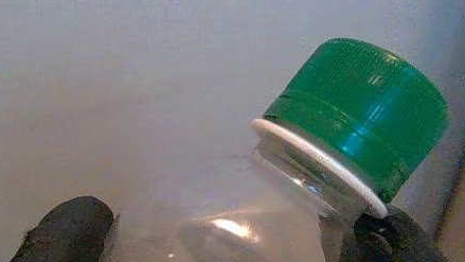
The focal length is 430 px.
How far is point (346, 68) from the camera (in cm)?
7.0
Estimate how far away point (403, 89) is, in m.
0.067
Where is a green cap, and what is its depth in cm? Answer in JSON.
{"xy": [355, 97], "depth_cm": 6.9}
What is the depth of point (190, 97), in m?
0.428
